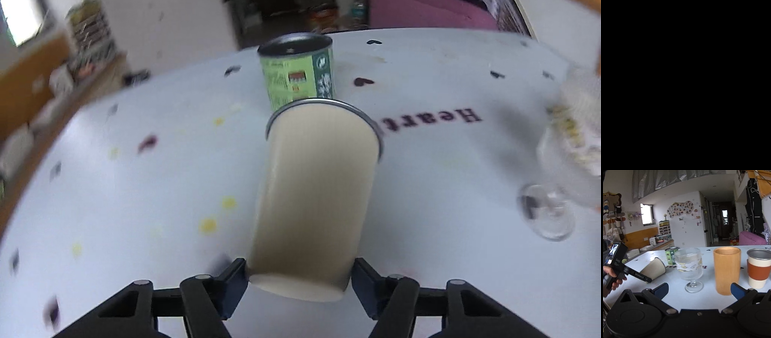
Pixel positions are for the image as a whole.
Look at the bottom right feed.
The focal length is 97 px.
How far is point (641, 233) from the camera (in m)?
2.25
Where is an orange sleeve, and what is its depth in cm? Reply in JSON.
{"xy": [759, 269], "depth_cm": 20.0}
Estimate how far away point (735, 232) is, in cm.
345.5
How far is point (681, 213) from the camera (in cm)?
259.6
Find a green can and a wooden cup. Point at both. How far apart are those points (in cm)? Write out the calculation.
Green can: at (671, 256), depth ~ 45.2 cm
Wooden cup: at (726, 269), depth ~ 20.3 cm
Difference across the image ~ 20.2 cm
Depth difference = 45.2 - 20.3 = 24.9 cm
Total distance = sqrt(difference across the image**2 + depth difference**2) = sqrt(20.2**2 + 24.9**2) = 32.1 cm
